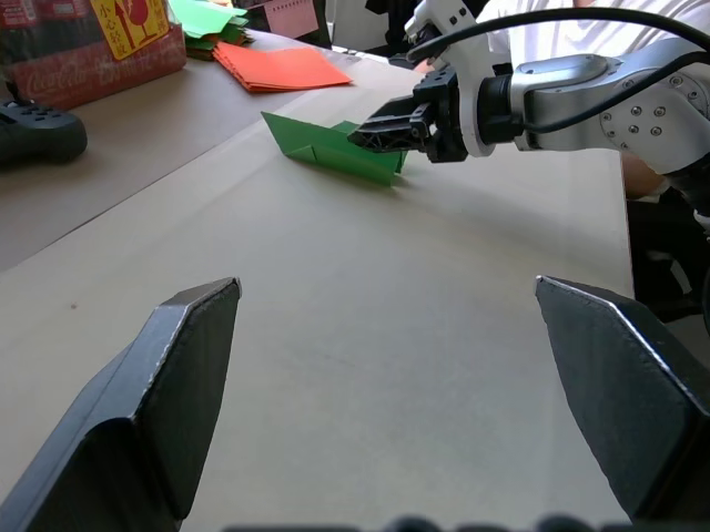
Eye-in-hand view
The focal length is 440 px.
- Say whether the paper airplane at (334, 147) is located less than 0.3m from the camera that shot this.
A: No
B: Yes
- A
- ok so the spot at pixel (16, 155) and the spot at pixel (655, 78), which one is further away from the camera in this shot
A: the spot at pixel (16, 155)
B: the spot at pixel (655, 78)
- A
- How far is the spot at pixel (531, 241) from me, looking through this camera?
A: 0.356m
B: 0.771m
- A
